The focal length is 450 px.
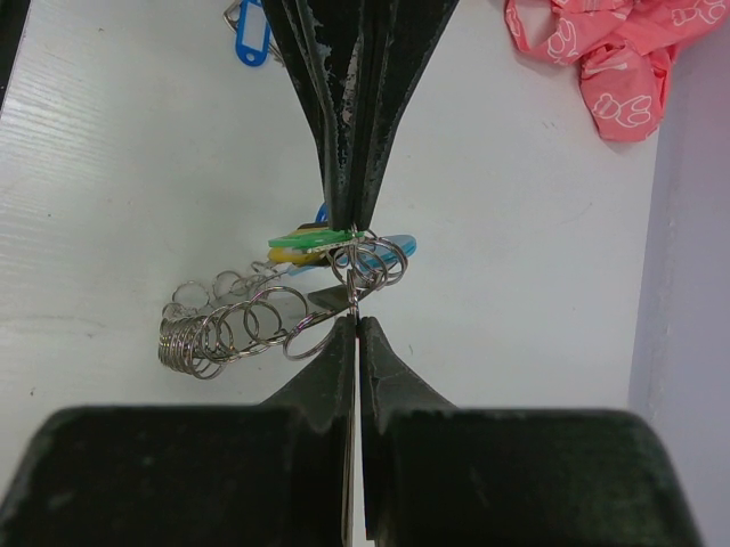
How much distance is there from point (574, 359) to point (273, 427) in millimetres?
559

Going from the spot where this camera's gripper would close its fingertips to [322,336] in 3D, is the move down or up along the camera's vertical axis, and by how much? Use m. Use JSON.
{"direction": "down", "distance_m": 0.030}

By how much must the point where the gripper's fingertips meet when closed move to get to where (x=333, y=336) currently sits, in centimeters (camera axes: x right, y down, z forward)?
(-0.7, 0.0, -2.5)

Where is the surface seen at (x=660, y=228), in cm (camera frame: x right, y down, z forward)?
(41.3, -6.5, 61.5)

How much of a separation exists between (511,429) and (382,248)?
13.2 cm

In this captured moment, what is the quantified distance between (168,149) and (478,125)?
0.942ft

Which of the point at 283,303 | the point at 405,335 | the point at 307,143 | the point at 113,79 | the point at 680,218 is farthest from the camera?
the point at 680,218

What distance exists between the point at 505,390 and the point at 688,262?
339 millimetres

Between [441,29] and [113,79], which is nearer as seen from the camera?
[441,29]

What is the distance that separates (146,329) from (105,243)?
0.06 meters

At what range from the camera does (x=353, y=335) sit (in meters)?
0.13

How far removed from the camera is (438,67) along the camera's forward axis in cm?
40.2

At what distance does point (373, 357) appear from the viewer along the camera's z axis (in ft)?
0.35

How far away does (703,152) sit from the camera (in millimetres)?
595

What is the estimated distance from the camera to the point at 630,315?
0.59 metres

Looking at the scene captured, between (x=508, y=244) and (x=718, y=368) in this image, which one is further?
(x=718, y=368)

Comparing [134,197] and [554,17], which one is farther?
[554,17]

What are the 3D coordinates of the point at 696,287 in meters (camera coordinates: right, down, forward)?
(0.429, 0.017, 0.571)

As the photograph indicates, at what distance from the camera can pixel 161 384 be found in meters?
0.28

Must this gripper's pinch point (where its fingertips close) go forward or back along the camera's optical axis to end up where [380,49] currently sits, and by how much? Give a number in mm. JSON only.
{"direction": "back", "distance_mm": 52}

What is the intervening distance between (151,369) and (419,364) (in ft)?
0.71

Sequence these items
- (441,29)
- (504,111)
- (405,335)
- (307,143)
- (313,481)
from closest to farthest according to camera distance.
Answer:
(313,481) < (441,29) < (307,143) < (405,335) < (504,111)

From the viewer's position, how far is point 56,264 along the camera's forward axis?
247 millimetres

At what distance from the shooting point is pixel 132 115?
0.27 m

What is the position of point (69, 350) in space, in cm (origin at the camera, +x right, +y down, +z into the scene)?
(-16.8, 4.3, 25.0)

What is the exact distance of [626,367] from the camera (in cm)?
58.7

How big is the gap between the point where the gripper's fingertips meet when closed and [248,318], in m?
0.04
